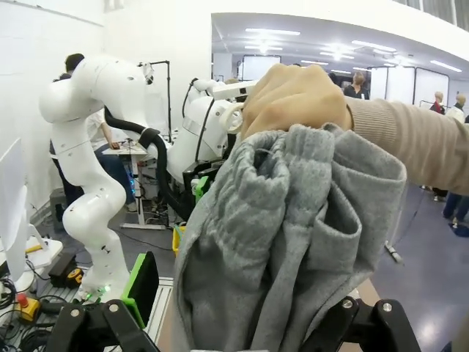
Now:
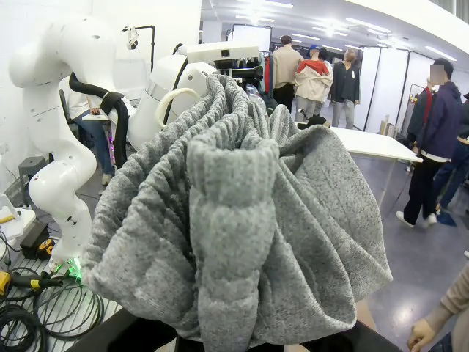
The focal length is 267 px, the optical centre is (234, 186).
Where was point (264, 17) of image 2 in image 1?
[273, 46]
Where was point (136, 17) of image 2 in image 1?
[149, 52]
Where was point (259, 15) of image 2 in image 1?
[267, 44]
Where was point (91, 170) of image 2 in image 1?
[122, 201]
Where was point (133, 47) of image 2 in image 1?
[149, 82]
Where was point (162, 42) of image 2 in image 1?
[176, 76]
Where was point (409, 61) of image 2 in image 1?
[416, 78]
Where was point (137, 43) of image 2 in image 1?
[153, 78]
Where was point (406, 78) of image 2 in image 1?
[414, 95]
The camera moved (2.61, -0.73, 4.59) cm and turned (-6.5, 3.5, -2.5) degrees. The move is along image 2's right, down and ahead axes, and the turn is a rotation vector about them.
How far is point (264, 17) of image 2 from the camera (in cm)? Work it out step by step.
Match in image 1: (273, 46)
Lens distortion: too large to triangulate
Estimated depth ≈ 523.7 cm
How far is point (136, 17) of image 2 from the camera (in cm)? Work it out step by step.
Match in image 1: (149, 52)
Lens distortion: too large to triangulate
Estimated depth ≈ 318.6 cm
